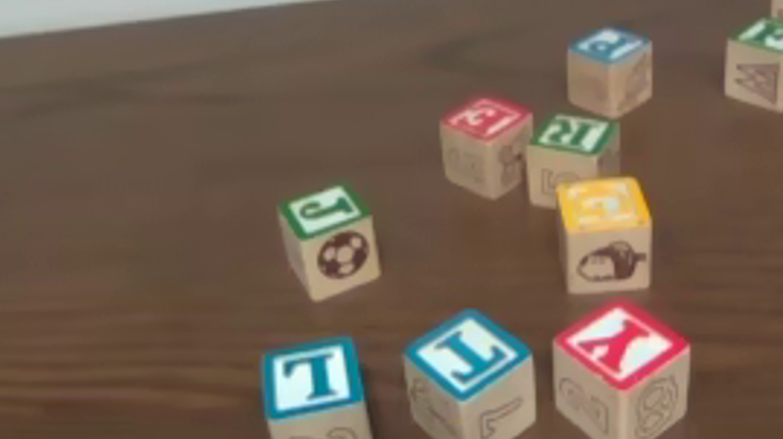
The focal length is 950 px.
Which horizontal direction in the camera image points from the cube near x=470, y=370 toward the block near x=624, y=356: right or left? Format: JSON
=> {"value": "right"}
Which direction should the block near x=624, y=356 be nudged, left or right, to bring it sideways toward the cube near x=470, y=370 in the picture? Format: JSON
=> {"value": "left"}
